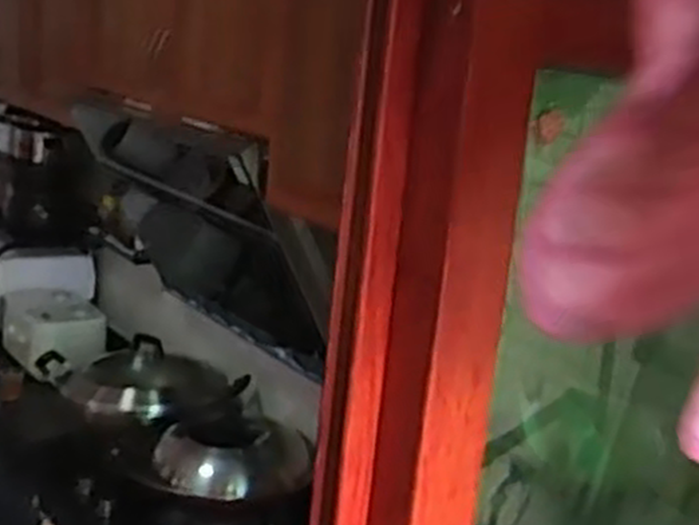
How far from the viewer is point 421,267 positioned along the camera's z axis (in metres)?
0.507

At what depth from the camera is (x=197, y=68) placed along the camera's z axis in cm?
214.8

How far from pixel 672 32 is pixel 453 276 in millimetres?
218

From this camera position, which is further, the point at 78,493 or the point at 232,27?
the point at 78,493

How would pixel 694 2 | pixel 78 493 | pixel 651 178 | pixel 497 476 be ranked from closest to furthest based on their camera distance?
pixel 694 2 → pixel 651 178 → pixel 497 476 → pixel 78 493

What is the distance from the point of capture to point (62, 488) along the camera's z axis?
2450mm

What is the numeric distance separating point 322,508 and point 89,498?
189.4 centimetres

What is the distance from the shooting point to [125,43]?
8.029ft

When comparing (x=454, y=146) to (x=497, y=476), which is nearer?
(x=454, y=146)

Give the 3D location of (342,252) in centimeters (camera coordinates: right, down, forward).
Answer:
(-0.3, -0.6, 54.1)

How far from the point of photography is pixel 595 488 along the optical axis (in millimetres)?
1196

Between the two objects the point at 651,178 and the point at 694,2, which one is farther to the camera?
the point at 651,178

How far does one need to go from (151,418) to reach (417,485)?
80.35 inches

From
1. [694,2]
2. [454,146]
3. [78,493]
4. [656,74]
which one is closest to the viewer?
[694,2]

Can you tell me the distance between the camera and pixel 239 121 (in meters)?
1.999

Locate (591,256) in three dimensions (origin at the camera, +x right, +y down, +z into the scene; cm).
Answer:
(9.6, -0.2, 36.9)

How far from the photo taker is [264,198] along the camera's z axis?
190.6 centimetres

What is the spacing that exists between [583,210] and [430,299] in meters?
0.153

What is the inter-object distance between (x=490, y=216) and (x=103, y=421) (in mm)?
2088

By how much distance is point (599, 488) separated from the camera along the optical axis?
3.912ft

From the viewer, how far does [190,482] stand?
2.198m

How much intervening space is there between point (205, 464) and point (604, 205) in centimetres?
195.6

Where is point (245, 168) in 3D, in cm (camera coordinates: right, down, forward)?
(-19.7, -18.3, 188.9)
